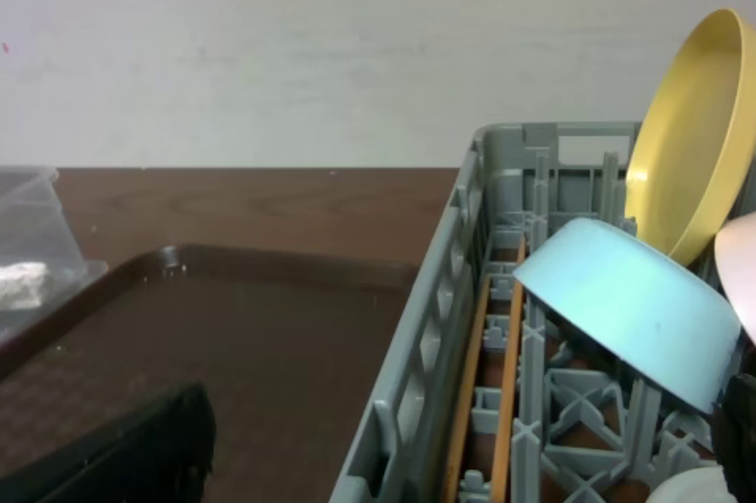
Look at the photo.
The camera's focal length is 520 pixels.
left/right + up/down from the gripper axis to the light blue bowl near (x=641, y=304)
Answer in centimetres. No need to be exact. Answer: right: 8 cm; down: 5 cm
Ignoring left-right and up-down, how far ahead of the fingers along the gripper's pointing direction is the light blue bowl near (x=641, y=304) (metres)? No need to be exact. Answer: 0.12 m
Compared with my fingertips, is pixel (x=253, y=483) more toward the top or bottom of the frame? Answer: bottom
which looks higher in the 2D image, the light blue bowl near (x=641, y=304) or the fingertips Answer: the light blue bowl near (x=641, y=304)
